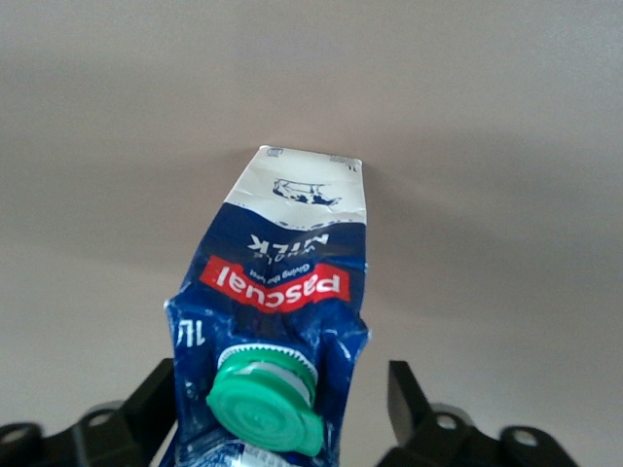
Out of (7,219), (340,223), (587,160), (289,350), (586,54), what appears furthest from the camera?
(7,219)

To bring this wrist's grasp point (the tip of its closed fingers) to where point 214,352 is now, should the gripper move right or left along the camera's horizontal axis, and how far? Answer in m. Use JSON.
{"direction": "left", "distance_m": 0.019}

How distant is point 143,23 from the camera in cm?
23.9

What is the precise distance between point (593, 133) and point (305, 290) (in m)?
0.245

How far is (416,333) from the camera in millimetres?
339

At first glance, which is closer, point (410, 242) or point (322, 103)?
point (322, 103)

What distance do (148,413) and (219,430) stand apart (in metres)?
0.024

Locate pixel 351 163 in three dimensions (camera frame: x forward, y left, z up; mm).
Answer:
(252, -25, 47)

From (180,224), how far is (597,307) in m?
0.354

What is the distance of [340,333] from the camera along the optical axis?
4.30 inches

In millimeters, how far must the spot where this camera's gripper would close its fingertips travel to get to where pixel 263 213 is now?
73

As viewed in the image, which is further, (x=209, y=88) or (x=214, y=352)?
(x=209, y=88)

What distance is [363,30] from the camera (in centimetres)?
23.3

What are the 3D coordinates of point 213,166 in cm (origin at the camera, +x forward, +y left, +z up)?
(27.9, 7.4, 5.1)

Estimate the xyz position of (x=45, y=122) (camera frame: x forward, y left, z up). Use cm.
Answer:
(27.2, 19.6, 8.2)

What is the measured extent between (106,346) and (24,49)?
0.870 feet

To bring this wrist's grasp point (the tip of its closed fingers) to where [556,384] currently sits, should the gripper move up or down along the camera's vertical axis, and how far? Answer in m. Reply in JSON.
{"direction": "down", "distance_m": 0.084}

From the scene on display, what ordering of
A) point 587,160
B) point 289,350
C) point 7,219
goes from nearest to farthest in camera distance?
point 289,350
point 587,160
point 7,219

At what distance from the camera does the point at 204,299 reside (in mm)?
112

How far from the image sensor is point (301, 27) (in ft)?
0.769

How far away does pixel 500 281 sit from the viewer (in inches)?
12.15

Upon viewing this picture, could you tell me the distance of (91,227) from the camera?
1.017 ft

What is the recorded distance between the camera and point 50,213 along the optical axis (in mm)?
306

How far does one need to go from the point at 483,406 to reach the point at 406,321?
0.137 m

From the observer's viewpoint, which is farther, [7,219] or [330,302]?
[7,219]

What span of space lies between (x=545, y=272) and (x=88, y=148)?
36.9 cm

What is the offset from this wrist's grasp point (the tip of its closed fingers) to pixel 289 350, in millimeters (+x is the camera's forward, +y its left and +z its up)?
(-57, -4, 27)
